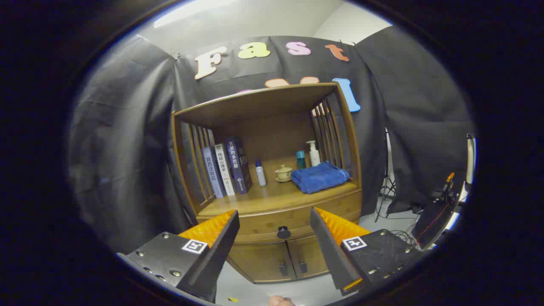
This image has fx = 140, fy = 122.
[request] From where the camera sits, does the point at column 294, row 224 lie nearer than the desk at column 272, row 197? Write 1 for yes and 0 for no.
[reply] 1
[request] Tell me: the point at column 239, row 142 or the point at column 334, row 208, which is nearer the camera?
[reply] point at column 334, row 208
[request] If I drew a straight line from the desk at column 272, row 197 to the point at column 334, row 208, how long would it be? Report lengths in m. Round it. Number only.
[reply] 0.23
